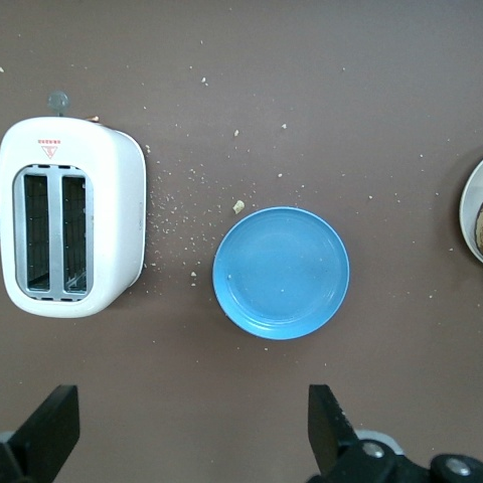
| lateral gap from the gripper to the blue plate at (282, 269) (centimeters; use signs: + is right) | 10.3 |
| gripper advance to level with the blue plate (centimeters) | 41.7 |
